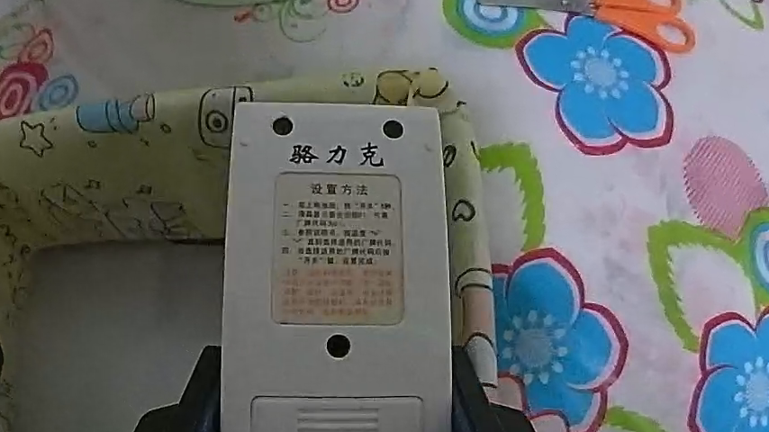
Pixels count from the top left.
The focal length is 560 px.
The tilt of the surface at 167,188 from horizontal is 83 deg.
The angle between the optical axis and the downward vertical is 22 deg.
